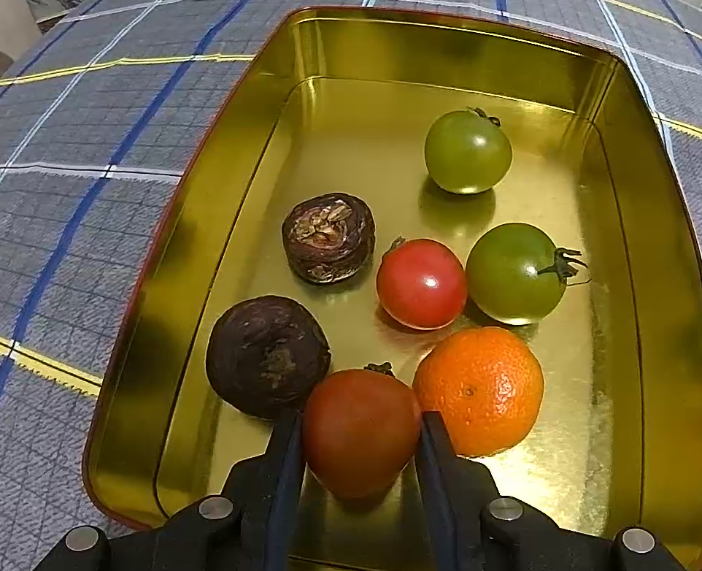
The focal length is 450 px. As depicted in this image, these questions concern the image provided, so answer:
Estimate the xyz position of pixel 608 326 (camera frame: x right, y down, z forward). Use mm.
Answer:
(105, 16, 161)

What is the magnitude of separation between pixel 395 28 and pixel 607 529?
0.24m

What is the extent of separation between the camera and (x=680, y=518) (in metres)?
0.10

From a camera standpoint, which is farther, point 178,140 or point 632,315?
point 178,140

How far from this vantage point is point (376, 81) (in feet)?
0.76

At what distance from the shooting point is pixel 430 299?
0.14 meters

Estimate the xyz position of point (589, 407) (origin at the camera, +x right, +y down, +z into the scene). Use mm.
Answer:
(89, 45, 146)

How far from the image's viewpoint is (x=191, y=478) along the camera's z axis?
138 millimetres

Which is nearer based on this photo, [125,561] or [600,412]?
[125,561]

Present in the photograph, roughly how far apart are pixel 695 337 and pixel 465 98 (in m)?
0.17

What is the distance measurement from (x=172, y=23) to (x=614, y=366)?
1.251ft

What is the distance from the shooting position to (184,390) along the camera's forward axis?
152 mm

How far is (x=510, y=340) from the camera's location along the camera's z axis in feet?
0.43

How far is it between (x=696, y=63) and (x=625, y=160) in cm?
24.3

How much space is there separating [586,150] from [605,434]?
0.15 metres

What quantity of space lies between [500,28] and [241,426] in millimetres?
214

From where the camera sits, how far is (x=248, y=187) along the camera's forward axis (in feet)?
0.64

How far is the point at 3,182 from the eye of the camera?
223 mm

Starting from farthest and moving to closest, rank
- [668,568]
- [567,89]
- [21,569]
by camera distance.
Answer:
[567,89] > [21,569] > [668,568]

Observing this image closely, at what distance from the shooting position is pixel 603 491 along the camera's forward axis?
13.0 cm

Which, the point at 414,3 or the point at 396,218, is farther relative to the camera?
the point at 414,3

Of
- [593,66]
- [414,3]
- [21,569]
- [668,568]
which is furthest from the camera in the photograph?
[414,3]

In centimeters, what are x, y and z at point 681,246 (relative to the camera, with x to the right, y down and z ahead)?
(11.8, -1.5, 12.8)
